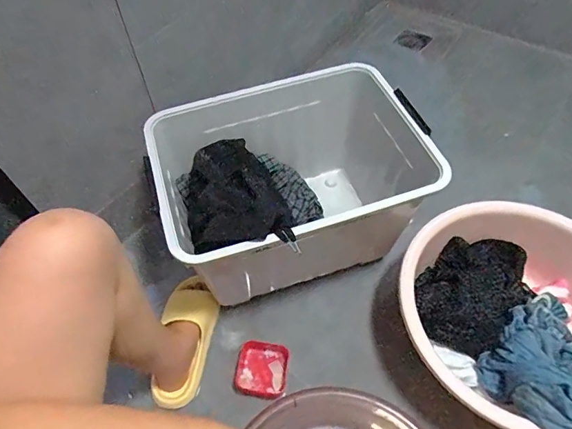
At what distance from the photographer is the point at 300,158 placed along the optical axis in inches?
37.76

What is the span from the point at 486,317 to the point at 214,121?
1.970 feet

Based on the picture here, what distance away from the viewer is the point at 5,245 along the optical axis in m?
0.378

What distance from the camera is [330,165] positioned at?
3.243 feet

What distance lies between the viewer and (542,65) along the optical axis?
1.176 m

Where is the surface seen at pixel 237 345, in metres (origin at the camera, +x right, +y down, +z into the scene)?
(-0.096, 0.258, 0.815)

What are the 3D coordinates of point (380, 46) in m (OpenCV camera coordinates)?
(0.298, -0.534, 1.339)

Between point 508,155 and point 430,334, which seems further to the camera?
point 508,155

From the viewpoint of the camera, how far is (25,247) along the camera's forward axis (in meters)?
0.383

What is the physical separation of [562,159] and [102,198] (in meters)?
1.042

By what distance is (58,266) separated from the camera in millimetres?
392

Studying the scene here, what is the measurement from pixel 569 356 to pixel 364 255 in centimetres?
36.5

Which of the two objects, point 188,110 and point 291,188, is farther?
point 291,188

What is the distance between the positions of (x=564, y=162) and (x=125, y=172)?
0.987m

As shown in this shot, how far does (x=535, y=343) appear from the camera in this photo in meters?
0.674

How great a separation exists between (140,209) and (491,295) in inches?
26.78

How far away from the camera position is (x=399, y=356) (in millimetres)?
833

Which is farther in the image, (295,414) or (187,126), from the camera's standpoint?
(187,126)

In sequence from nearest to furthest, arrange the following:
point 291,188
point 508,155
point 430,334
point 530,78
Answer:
point 430,334
point 291,188
point 508,155
point 530,78

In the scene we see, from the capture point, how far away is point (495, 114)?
114.4 cm

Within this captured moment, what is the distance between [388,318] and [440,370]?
194mm

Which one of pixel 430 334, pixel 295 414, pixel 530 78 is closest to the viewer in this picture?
pixel 295 414

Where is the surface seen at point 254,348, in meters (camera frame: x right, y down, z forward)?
(-0.062, 0.258, 0.795)
